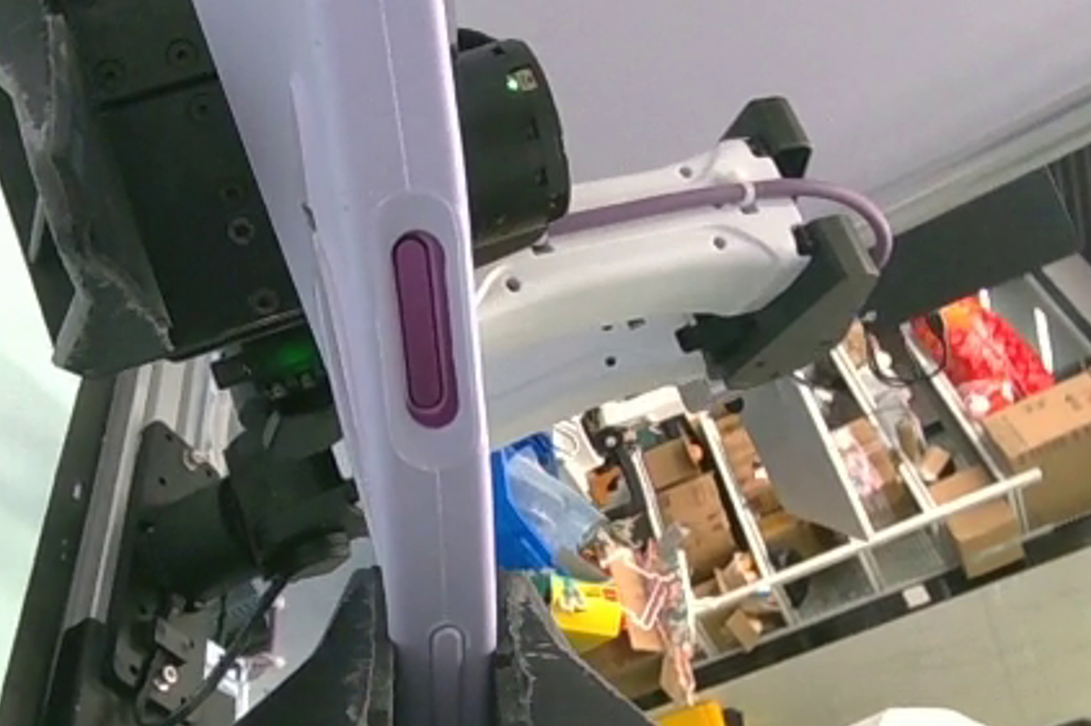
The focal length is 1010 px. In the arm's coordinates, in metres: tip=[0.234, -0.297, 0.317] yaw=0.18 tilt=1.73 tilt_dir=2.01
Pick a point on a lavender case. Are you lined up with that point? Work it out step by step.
Lavender case: at (365, 114)
Going straight down, the gripper lands: left of the image
Gap right in the image ≈ -0.065 m (measured in the arm's xy plane; from this camera angle, the point appears right of the landing spot)
Gap up in the image ≈ -0.023 m
Image right, in the arm's axes = (cos(yaw), sin(yaw)) = (cos(0.18), sin(0.18)) = (0.984, 0.179)
Image up, in the arm's axes = (-sin(yaw), cos(yaw)) = (-0.179, 0.984)
Move = gap right × image right + gap up × image up = -0.065 × (0.984, 0.179) + (-0.023) × (-0.179, 0.984) = (-0.060, -0.034) m
Target = tip + move = (0.234, -0.297) + (-0.060, -0.034) = (0.174, -0.331) m
Distance to move = √((-0.060)² + (-0.034)²) = 0.069 m
Lined up (within 0.02 m)? 0.069 ≥ 0.02, so no
